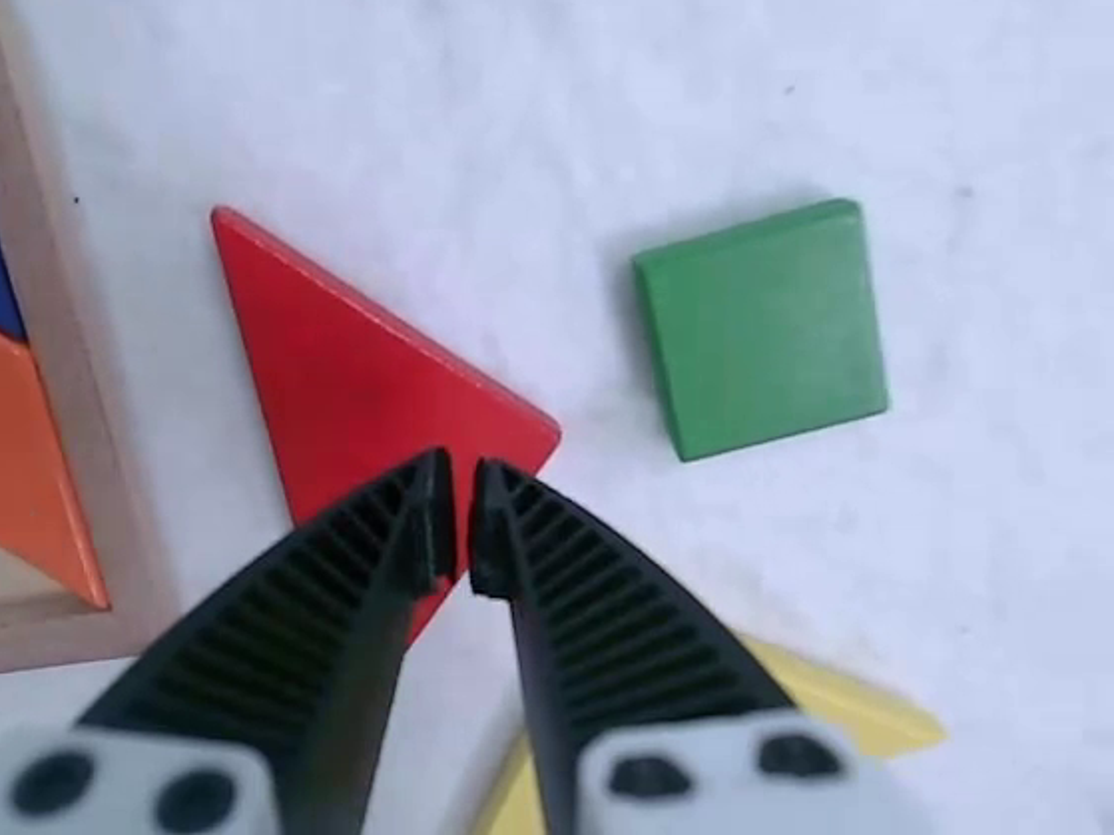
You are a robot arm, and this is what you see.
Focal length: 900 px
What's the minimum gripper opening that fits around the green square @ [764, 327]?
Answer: 0.036 metres
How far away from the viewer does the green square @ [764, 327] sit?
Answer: 0.144 metres
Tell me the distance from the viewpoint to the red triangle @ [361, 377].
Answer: 0.149 metres
